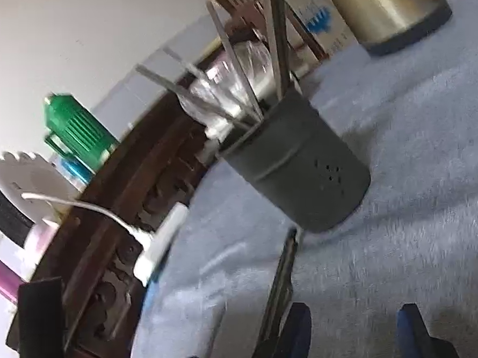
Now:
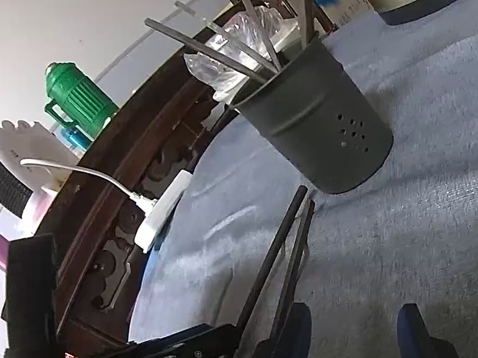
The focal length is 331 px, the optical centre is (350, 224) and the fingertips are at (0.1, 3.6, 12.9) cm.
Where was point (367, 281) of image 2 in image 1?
[343, 316]
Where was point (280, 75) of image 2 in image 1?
[260, 124]
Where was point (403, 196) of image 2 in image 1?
[375, 237]
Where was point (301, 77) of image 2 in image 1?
[278, 127]
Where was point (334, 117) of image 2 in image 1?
[311, 164]
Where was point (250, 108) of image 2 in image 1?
[233, 157]
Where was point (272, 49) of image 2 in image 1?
[253, 96]
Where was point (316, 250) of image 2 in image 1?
[299, 287]
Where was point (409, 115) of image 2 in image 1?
[386, 152]
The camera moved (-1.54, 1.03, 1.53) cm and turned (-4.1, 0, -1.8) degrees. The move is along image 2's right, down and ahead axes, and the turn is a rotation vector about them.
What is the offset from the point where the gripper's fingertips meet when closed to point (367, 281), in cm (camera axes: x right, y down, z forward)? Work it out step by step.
In image 1: (343, 316)
Lens distortion: small
Without the rotation = (343, 316) rotated by (4.1, 0, 1.8) degrees = (341, 291)
Shift in x = 341 - 367 = -26 px
Pixels from centre = 341 - 350 = -9 px
Depth = (focal length * move right - pixels from centre * move ahead) / shift = (331 * (-1.54) - (-9) * 1.53) / (-26) = (-509.74 - (-13.77)) / (-26) = -495.97 / (-26) = 19.1 cm
Right of the camera = (x - centre x) * depth / focal length = (367 - 350) * 19.1 / 331 = 1.0 cm
Down from the camera = (y - centre y) * depth / focal length = (281 - 224) * 19.1 / 331 = 3.3 cm
Offset = (right, down, depth) - fingertips = (1.0, 3.3, 19.1) - (0.1, 3.6, 12.9) = (0.9, -0.3, 6.2) cm
Between the fingers? no
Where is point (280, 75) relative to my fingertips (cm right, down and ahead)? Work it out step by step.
In image 1: (260, 124)
Lens distortion: too large to triangulate
Estimated depth: about 17.7 cm
Right of the camera: about -4.1 cm
Down from the camera: about -8.8 cm
Offset = (right, down, depth) - fingertips = (-4.1, -8.8, 17.7) - (0.1, 3.6, 12.9) = (-4.2, -12.4, 4.8) cm
Between the fingers? no
